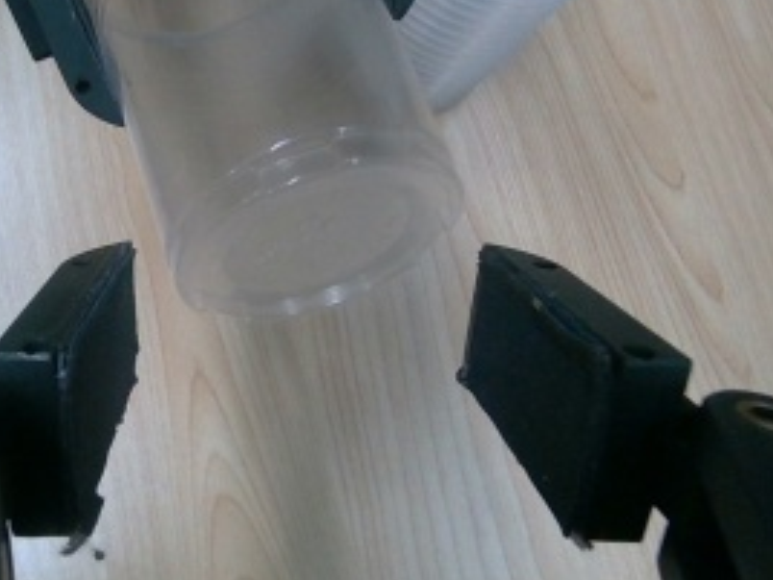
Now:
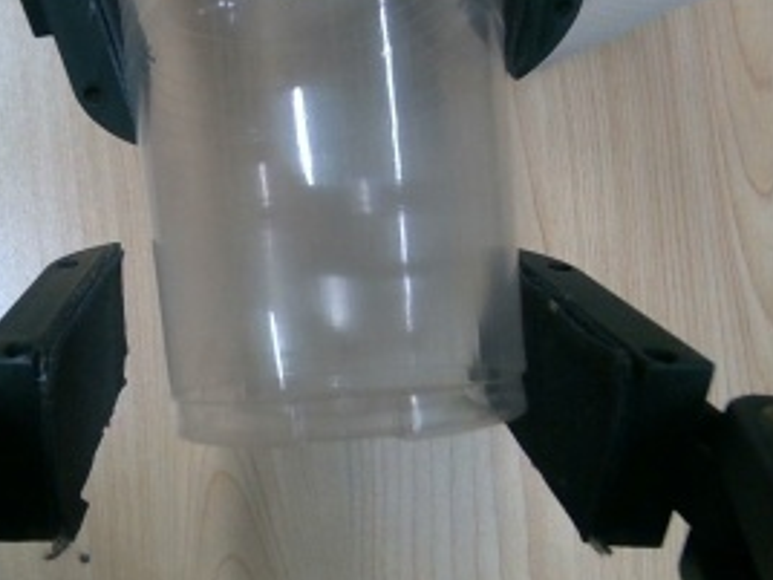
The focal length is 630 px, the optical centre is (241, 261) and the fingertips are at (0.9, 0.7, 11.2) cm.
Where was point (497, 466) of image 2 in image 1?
[485, 462]
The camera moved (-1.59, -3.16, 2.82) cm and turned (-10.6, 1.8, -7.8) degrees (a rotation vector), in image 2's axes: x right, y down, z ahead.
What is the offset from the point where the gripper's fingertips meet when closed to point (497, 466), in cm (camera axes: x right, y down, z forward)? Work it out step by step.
Same point in image 1: (485, 462)
Lens distortion: small
Without the rotation = (485, 462) rotated by (10.6, -1.8, 7.8) degrees = (432, 366)
Parallax in y = 366 - 466 = -100 px
Pixels from centre = 366 - 261 = 105 px
Depth = (focal length · move down - pixels from centre · move ahead) / parallax = (630 · (-3.16) - 105 · 2.82) / (-100) = (-1990.8 - 296.1) / (-100) = -2286.9 / (-100) = 22.9 cm
Right of the camera = (x - centre x) · depth / focal length = (497 - 241) · 22.9 / 630 = 9.3 cm
Down from the camera = (y - centre y) · depth / focal length = (466 - 261) · 22.9 / 630 = 7.5 cm
Offset = (right, down, depth) - fingertips = (9.3, 7.5, 22.9) - (0.9, 0.7, 11.2) = (8.4, 6.8, 11.7) cm
Between the fingers? no
